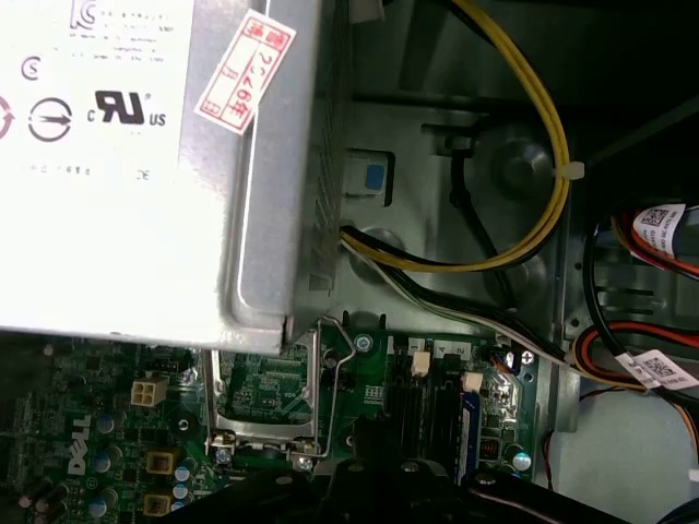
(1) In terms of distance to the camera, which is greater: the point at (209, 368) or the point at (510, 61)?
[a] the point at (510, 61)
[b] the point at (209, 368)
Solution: b
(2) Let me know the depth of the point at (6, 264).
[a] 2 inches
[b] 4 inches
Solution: a
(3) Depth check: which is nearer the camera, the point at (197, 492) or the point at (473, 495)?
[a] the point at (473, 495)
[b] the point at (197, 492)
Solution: a
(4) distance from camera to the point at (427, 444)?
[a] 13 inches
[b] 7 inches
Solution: b
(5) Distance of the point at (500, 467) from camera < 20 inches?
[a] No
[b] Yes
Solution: b
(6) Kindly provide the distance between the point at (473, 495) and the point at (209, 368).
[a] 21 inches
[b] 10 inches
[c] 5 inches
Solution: c
